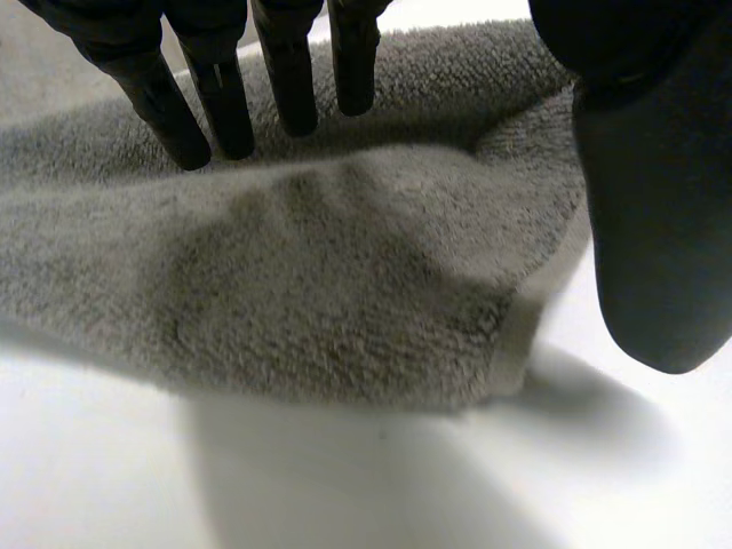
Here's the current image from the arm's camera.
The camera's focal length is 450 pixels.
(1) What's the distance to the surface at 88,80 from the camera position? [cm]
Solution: 62 centimetres
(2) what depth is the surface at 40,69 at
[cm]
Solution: 59 centimetres
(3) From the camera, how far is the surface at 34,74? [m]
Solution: 0.59 metres
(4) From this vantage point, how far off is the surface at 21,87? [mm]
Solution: 586 millimetres
